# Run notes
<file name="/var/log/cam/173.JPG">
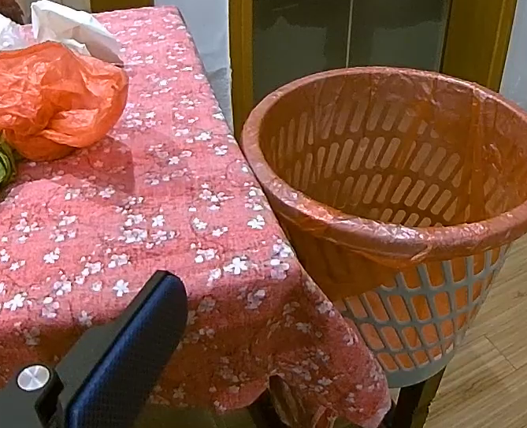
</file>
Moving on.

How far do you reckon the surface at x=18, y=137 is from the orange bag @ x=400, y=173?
About 42.5cm apart.
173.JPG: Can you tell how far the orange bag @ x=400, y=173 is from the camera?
It's 56.9cm away.
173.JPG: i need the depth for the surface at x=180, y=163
I'd estimate 35.6cm.
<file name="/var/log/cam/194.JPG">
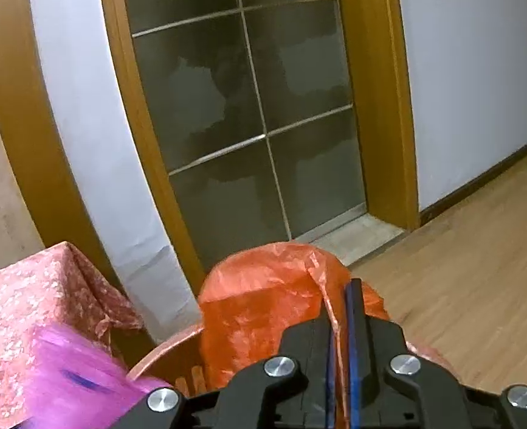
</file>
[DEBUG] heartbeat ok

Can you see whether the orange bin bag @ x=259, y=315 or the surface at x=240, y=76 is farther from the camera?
Probably the surface at x=240, y=76.
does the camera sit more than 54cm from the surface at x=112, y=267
Yes
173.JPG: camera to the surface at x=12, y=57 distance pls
Close to 34.4cm.
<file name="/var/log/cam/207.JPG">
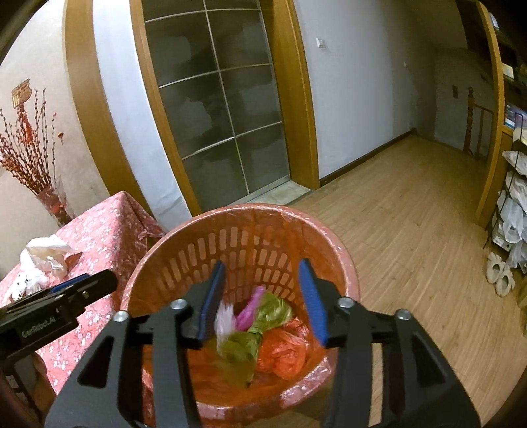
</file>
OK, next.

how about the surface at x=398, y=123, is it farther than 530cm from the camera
No
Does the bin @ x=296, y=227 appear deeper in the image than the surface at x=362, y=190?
No
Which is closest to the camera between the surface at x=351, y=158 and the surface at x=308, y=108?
The surface at x=308, y=108 is nearer the lens.
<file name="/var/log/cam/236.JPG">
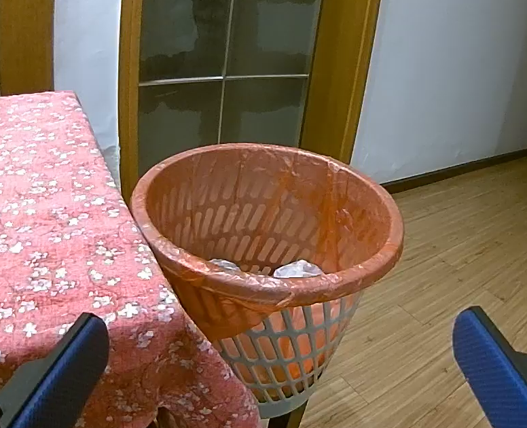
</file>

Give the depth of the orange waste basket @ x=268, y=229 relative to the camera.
59.1cm or so.
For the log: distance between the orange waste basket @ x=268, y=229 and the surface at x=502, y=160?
Best guess: 304.3cm.
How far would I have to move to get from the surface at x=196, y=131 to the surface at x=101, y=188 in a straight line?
Estimated: 138.3cm.
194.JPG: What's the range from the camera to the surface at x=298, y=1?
I'd say 133.9cm.
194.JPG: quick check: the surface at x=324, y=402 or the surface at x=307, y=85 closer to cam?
The surface at x=324, y=402, it seems.
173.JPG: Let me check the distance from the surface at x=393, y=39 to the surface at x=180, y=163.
Straight line: 161.1cm.
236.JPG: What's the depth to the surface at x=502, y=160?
293.4cm, roughly.
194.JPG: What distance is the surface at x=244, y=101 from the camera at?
Depth: 140.4cm.
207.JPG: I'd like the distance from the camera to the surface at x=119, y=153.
Somewhere near 76.1cm.
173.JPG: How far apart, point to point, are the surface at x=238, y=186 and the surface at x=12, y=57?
Estimated: 21.6cm.
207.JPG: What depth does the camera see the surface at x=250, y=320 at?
The surface at x=250, y=320 sits about 34.3cm away.
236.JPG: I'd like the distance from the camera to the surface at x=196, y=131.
It's 172.6cm away.
